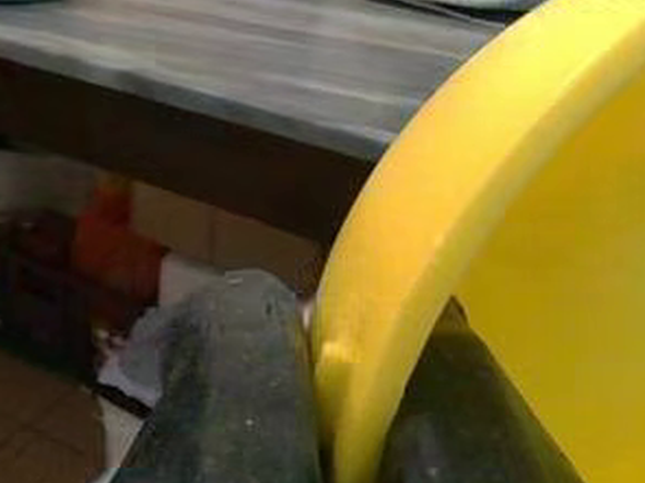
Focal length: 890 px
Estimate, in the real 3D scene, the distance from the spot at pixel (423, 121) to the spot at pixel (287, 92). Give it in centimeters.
roughly 52.8cm
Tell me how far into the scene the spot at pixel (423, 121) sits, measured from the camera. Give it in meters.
roughly 0.085m
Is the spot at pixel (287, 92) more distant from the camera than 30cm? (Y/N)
Y
